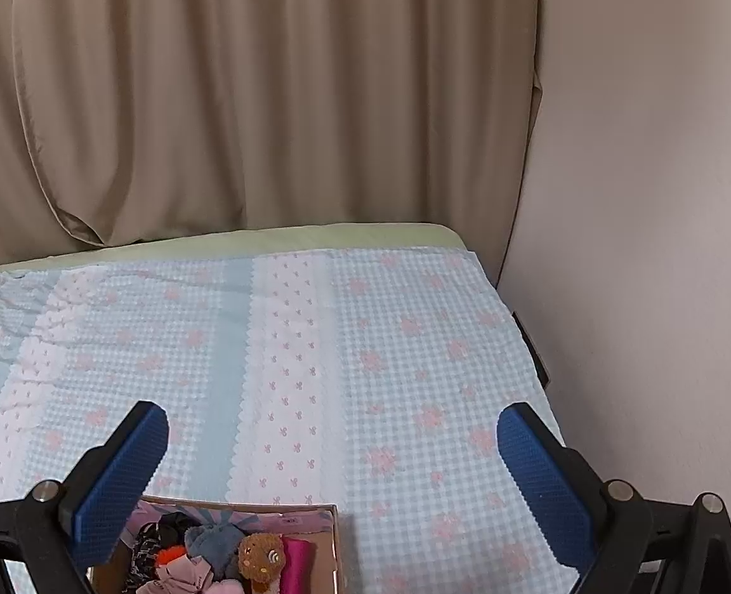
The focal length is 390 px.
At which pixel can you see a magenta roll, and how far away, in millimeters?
(296,574), 388 millimeters

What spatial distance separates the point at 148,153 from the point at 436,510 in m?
1.019

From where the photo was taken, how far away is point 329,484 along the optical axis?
535 millimetres

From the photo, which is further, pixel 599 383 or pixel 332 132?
pixel 332 132

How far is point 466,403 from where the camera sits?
2.104 ft

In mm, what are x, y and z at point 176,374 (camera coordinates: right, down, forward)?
(-352, 149, 660)

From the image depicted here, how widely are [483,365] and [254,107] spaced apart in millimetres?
771

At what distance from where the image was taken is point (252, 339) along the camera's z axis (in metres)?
0.734

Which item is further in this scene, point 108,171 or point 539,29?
point 108,171

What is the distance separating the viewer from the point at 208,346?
71.2cm

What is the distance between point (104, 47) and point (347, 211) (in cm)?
79.8

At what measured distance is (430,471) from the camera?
0.552 m

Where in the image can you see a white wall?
(678, 178)

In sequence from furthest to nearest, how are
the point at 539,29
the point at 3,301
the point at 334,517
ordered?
the point at 3,301 > the point at 539,29 > the point at 334,517

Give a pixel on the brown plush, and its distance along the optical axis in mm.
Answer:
[260,557], 373 mm

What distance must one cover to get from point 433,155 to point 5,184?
1308 mm

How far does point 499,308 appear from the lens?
806 millimetres

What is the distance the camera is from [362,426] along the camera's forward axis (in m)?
0.609

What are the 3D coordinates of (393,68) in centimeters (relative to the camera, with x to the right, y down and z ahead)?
(7.6, -54.0, 81.0)

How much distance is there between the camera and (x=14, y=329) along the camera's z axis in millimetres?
694
